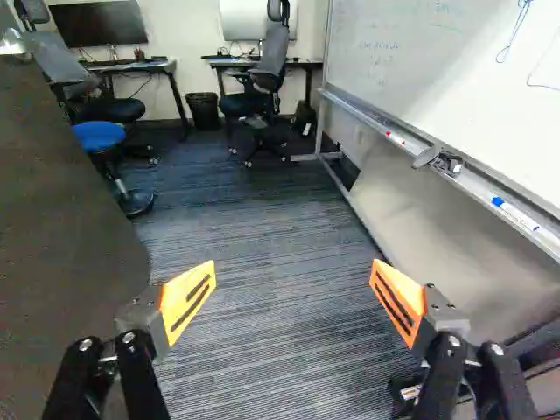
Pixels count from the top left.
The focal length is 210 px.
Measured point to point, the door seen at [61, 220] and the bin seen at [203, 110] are two hundred fifty-one centimetres apart.
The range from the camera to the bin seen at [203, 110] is two hundred sixty-six centimetres.
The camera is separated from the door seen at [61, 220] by sixty centimetres.
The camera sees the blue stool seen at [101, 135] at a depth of one hundred eighteen centimetres.
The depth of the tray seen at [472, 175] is sixty-three centimetres.
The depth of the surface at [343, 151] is two hundred thirteen centimetres.
